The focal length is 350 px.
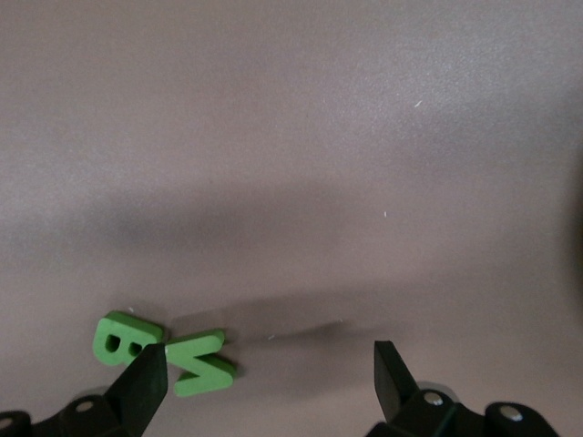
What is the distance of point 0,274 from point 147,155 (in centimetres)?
10.2

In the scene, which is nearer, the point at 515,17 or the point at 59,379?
the point at 515,17

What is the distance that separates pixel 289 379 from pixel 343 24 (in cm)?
17.6

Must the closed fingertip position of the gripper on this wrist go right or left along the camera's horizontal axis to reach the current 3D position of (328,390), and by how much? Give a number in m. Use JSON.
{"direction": "right", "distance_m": 0.029}

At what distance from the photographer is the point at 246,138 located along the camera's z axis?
0.166 meters

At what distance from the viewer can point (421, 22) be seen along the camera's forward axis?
0.512ft

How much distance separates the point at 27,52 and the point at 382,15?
16.5cm

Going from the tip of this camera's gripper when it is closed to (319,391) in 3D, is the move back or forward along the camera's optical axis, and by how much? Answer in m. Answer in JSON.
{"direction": "forward", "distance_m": 0.022}

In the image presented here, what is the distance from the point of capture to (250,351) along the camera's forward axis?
0.602ft

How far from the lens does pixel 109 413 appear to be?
0.329ft

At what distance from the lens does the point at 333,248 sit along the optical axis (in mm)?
173

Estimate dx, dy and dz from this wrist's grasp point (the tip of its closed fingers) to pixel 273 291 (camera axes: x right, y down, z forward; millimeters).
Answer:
(1, -24, 14)

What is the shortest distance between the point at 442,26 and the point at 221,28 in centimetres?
9.9

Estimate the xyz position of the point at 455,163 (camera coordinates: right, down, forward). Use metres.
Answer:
(0.076, -0.027, 0.165)

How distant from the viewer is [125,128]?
0.549ft

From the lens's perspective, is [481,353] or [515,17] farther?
[481,353]

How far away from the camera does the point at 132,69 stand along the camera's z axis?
0.535 ft

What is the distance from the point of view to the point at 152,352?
13.7 centimetres

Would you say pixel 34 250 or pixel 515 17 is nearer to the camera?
pixel 515 17

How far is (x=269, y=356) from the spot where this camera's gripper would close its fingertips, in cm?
2.3

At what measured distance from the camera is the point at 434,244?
0.171 metres

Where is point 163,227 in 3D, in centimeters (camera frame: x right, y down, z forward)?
(-6.4, 0.4, 17.4)

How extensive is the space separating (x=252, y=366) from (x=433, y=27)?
18.6 centimetres

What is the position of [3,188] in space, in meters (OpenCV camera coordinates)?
(-0.145, -0.016, 0.174)

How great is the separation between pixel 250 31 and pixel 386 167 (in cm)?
8.8
